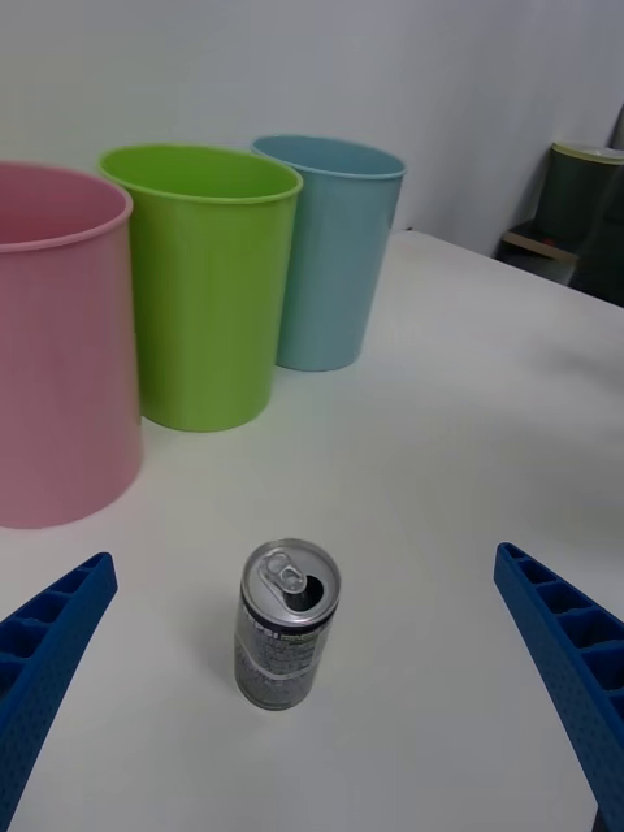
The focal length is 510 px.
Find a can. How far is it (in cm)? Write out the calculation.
Position in the image: (286, 605)
Opposite edges: (238, 618), (328, 631)
Span in the image = sqrt((328 - 238)**2 + (631 - 618)**2) = 91 px
Real span ~ 4.8 cm
Distance from the camera = focal length * real span / span in the image = 510 * 4.8 / 91 = 26.9 cm
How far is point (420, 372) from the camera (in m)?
0.634
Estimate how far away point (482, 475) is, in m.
0.498
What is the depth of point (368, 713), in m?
0.313
